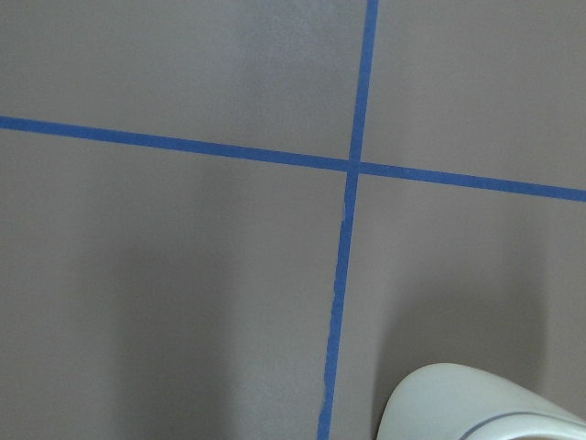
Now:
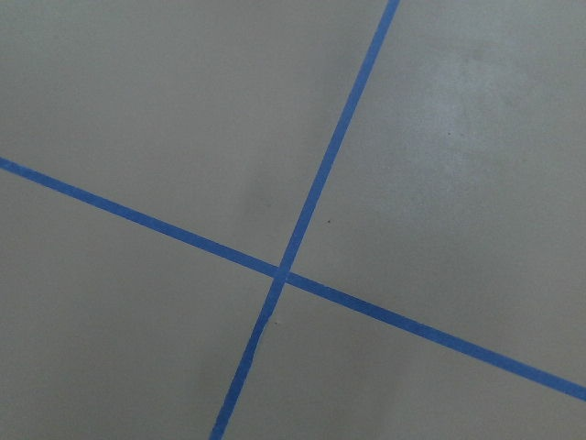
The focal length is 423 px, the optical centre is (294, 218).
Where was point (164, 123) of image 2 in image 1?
out of view
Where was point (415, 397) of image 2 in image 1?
[23, 186]
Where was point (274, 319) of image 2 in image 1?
out of view
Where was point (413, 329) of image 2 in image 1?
[10, 126]
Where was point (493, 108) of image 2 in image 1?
out of view
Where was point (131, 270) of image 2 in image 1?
out of view
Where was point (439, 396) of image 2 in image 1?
[46, 179]
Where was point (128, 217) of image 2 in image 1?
out of view
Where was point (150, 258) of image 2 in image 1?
out of view
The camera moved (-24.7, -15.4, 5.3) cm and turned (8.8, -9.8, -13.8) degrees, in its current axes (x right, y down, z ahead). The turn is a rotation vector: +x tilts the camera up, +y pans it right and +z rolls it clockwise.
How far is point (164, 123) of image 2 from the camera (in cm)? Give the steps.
Same point in image 1: out of view, so can't triangulate
Depth ≈ 39.5 cm
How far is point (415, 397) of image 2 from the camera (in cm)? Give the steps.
Same point in image 1: (23, 186)
Lens distortion: small
Corrected for the turn = (23, 186) rotated by (-8.8, 9.8, 13.8) degrees = (124, 201)
Disparity in x = 124 - 415 = -291 px
Pixels from centre = 124 - 294 = -170 px
Depth = (focal length · move right - pixels from centre · move ahead) / disparity = (423 · (-24.7) - (-170) · 5.3) / (-291) = (-10448.1 - (-901)) / (-291) = -9547.1 / (-291) = 32.8 cm
